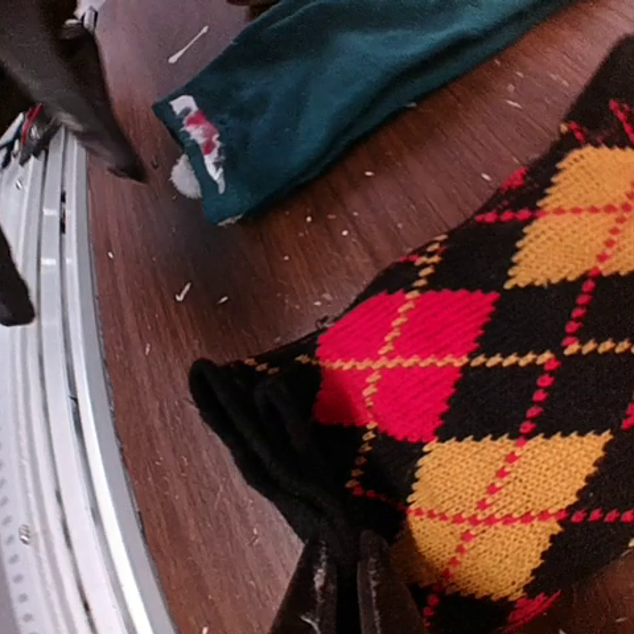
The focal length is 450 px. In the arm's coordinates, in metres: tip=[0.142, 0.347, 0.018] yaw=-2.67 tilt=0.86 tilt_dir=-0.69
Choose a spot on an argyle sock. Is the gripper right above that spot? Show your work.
Argyle sock: pixel (530, 396)
Where the gripper would land: (365, 549)
Offset right in the image: about 0.043 m
Offset up in the image: about 0.031 m
Image right, in the arm's axes = (cos(yaw), sin(yaw)) = (cos(-2.67), sin(-2.67)) = (-0.891, -0.454)
Image up, in the arm's axes = (-sin(yaw), cos(yaw)) = (0.454, -0.891)
Move = offset right * image right + offset up * image up = 0.043 * (-0.891, -0.454) + 0.031 * (0.454, -0.891) = (-0.024, -0.047) m
Goal = tip + move = (0.142, 0.347) + (-0.024, -0.047) = (0.118, 0.300) m
Distance to move = sqrt((-0.024)^2 + (-0.047)^2) = 0.053 m
Lined up (within 0.02 m)? 0.053 >= 0.02, so no
